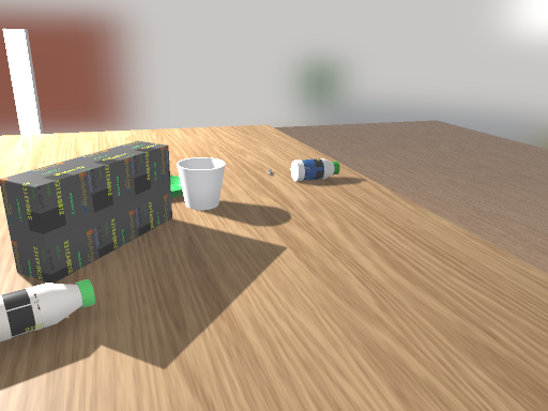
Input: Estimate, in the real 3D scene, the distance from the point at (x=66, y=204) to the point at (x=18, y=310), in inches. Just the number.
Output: 6
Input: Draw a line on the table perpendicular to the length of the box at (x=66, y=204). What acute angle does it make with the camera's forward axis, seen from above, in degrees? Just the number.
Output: 65
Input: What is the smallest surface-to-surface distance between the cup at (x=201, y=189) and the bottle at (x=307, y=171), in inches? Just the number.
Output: 8
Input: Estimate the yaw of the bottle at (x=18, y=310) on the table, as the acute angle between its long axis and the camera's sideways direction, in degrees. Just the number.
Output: 37
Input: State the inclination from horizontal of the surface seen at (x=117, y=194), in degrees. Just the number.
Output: 90
